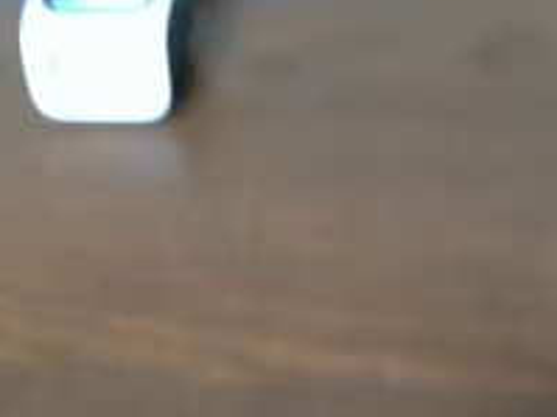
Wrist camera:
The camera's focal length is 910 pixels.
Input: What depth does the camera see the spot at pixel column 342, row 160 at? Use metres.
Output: Close to 0.504 metres.
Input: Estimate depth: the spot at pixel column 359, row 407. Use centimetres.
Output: Roughly 38.1 centimetres from the viewpoint.
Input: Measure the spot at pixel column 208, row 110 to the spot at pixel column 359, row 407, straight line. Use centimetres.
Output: Roughly 23.5 centimetres in a straight line.
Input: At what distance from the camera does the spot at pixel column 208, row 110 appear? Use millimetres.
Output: Roughly 552 millimetres from the viewpoint.
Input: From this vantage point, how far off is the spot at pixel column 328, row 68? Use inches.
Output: The spot at pixel column 328, row 68 sits about 22.7 inches away.
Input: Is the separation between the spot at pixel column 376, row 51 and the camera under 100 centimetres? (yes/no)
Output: yes
